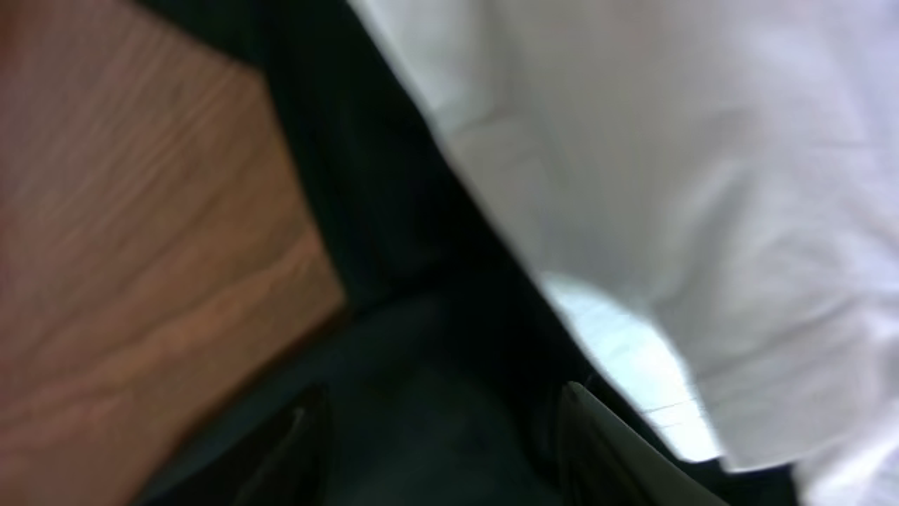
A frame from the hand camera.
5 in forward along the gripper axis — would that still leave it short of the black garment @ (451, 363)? No.
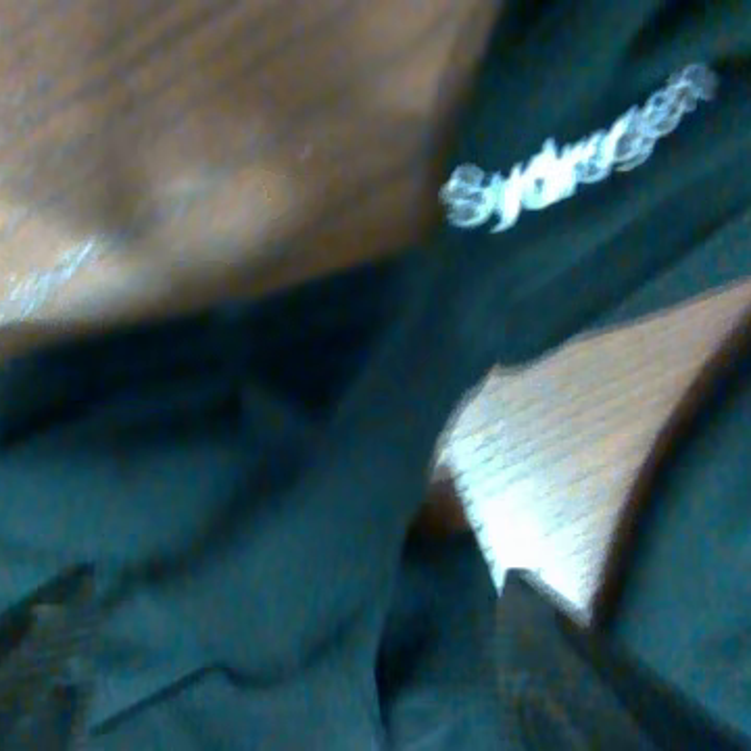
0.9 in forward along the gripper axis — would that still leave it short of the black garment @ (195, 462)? Yes.
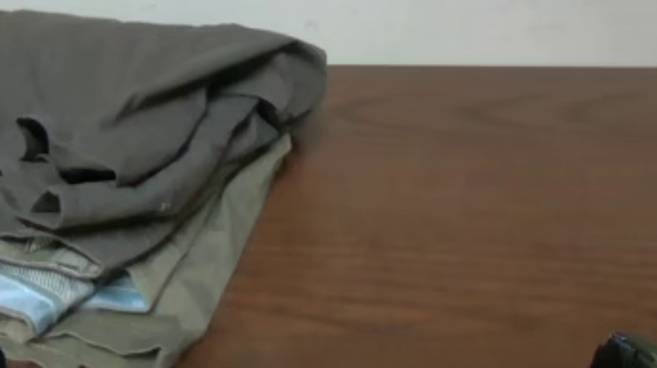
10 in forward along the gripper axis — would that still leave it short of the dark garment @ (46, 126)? No.
